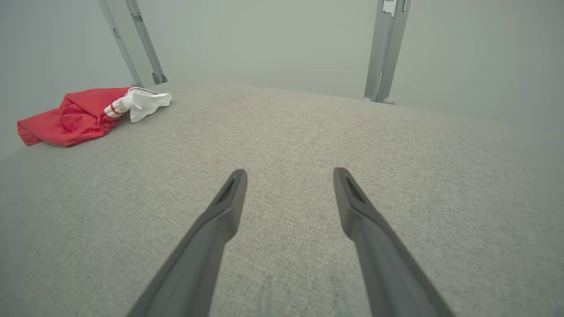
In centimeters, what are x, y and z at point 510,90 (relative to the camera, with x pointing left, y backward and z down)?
(-55.1, -50.1, -16.6)

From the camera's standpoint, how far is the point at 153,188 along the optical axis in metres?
0.242

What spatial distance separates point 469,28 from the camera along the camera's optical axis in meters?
0.480

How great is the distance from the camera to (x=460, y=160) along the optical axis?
232mm

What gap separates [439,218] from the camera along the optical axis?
0.591 feet

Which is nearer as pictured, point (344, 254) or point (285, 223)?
point (344, 254)

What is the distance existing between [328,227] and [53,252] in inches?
10.53

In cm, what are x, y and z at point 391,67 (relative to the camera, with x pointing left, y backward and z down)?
(-30.7, -60.6, -25.7)

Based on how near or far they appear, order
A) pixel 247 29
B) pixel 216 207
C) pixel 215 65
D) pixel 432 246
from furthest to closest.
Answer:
1. pixel 215 65
2. pixel 247 29
3. pixel 432 246
4. pixel 216 207

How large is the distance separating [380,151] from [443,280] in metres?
0.141

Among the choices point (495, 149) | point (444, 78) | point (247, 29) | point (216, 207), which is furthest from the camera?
point (247, 29)

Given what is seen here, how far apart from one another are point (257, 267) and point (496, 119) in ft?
2.354

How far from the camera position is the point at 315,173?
23.1 cm

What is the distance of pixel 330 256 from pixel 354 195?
0.094m

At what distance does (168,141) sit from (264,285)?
24.5 centimetres

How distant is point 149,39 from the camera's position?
0.986 metres

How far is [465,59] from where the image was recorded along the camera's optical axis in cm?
51.4

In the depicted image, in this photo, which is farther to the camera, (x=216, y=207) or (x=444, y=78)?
(x=444, y=78)

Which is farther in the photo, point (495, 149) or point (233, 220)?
point (495, 149)

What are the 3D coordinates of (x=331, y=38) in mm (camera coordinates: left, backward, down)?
(-144, -633, -350)

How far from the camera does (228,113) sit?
36.1 cm

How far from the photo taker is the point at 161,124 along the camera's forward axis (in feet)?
1.165

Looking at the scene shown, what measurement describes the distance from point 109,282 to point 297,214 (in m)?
0.166
